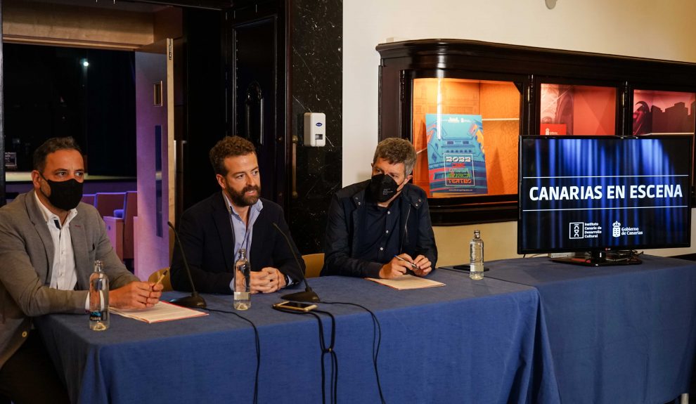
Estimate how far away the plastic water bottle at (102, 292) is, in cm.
262.7
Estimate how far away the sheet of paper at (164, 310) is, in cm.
283.2
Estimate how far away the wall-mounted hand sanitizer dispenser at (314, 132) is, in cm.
530.5
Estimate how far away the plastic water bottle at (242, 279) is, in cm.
300.2
